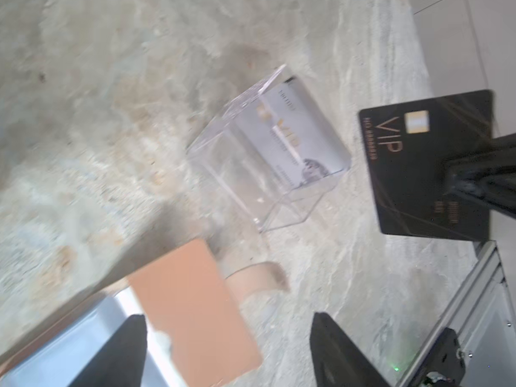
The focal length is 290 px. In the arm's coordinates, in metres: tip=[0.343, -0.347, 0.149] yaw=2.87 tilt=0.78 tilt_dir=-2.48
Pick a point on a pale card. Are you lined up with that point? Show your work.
Pale card: pixel (294, 140)
Going straight down, the gripper lands at: (137, 256)
Offset right in the image ≈ 0.119 m
Offset up in the image ≈ 0.087 m
Image right, in the arm's axes = (cos(yaw), sin(yaw)) = (cos(2.87), sin(2.87)) = (-0.963, 0.268)
Image up, in the arm's axes = (-sin(yaw), cos(yaw)) = (-0.268, -0.963)
Move = offset right × image right + offset up × image up = 0.119 × (-0.963, 0.268) + 0.087 × (-0.268, -0.963) = (-0.138, -0.052) m
Target = tip + move = (0.343, -0.347) + (-0.138, -0.052) = (0.205, -0.399) m
Distance to move = √((-0.138)² + (-0.052)²) = 0.147 m
Lined up (within 0.02 m)? 0.147 ≥ 0.02, so no
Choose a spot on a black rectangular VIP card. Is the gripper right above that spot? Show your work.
Black rectangular VIP card: pixel (427, 162)
Going straight down, the gripper lands at: (137, 256)
Offset right in the image ≈ 0.122 m
Offset up in the image ≈ 0.058 m
Image right, in the arm's axes = (cos(yaw), sin(yaw)) = (cos(2.87), sin(2.87)) = (-0.963, 0.268)
Image up, in the arm's axes = (-sin(yaw), cos(yaw)) = (-0.268, -0.963)
Move = offset right × image right + offset up × image up = 0.122 × (-0.963, 0.268) + 0.058 × (-0.268, -0.963) = (-0.133, -0.023) m
Target = tip + move = (0.343, -0.347) + (-0.133, -0.023) = (0.210, -0.370) m
Distance to move = √((-0.133)² + (-0.023)²) = 0.135 m
Lined up (within 0.02 m)? 0.135 ≥ 0.02, so no
